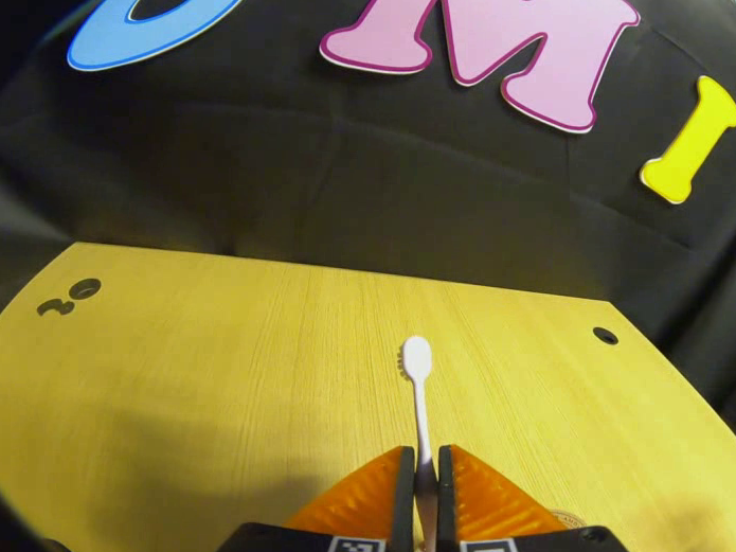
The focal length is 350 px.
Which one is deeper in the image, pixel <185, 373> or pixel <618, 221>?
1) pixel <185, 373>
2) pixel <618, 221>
2)
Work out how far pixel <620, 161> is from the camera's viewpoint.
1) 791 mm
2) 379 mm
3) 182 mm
2)
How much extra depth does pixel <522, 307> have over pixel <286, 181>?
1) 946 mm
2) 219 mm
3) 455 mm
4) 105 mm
4)
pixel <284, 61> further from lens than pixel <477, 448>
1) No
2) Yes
2)
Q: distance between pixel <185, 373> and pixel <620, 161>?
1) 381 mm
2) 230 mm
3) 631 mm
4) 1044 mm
3)
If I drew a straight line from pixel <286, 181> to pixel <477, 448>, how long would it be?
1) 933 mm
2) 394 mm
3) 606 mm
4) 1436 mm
2)
